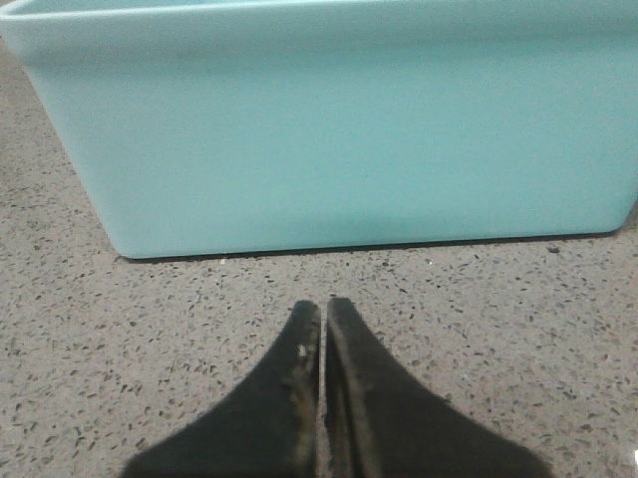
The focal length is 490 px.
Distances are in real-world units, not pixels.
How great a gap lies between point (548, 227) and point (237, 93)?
0.138 m

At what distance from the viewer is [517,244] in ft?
0.705

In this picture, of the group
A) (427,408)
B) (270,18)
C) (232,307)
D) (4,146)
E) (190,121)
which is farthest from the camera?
(4,146)

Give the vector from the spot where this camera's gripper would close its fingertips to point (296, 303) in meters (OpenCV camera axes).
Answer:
(-0.009, 0.000, 0.077)

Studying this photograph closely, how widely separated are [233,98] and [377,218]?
75mm

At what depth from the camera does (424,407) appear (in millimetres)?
67

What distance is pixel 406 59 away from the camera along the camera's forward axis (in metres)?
0.158

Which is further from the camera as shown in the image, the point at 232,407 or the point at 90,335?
the point at 90,335

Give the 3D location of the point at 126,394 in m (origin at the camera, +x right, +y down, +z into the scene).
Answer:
(-0.064, 0.058, 0.164)

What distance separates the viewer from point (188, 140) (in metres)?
0.174

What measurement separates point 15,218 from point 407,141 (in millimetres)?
202

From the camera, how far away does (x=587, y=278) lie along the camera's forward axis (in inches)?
7.78

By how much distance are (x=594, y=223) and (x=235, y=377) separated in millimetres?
157

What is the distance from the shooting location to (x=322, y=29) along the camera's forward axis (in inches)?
5.96

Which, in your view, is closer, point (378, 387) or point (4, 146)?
point (378, 387)

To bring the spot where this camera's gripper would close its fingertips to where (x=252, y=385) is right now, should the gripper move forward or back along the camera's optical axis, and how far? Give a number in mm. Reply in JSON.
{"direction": "back", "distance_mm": 42}

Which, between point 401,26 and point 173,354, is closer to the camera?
point 401,26

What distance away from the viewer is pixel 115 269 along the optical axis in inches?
8.46

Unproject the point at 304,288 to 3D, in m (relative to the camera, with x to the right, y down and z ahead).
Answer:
(-0.006, 0.028, 0.200)

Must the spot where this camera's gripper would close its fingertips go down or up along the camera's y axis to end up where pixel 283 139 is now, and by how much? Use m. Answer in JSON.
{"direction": "up", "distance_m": 0.061}

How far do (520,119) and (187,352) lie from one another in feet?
0.471

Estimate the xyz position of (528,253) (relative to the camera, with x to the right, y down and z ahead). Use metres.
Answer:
(0.089, 0.015, 0.211)

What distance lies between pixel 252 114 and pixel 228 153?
0.061ft

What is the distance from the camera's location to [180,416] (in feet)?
0.513

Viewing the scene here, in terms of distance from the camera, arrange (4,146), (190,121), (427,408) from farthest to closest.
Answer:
(4,146), (190,121), (427,408)

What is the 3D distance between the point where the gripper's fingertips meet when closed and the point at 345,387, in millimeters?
43

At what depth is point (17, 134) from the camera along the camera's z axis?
335 millimetres
